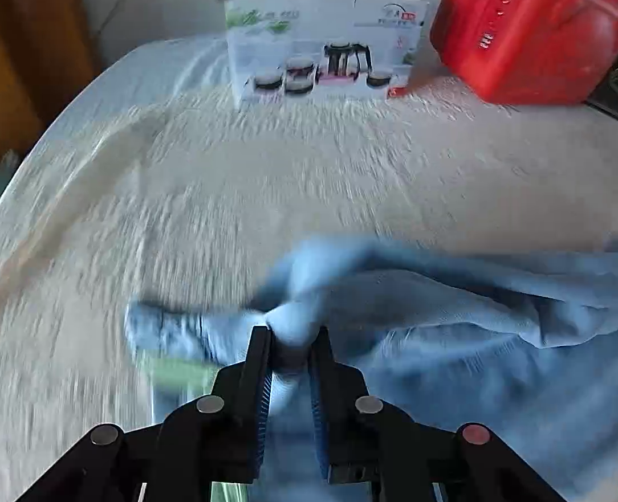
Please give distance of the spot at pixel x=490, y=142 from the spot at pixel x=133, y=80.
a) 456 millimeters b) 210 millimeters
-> a
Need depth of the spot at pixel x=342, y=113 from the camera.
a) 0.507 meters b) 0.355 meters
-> b
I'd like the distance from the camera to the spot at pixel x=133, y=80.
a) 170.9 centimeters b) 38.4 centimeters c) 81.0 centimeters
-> b
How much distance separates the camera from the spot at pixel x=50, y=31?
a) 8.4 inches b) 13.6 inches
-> b
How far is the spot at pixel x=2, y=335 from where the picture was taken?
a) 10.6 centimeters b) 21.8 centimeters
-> b
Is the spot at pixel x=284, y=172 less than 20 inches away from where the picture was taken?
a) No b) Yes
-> b
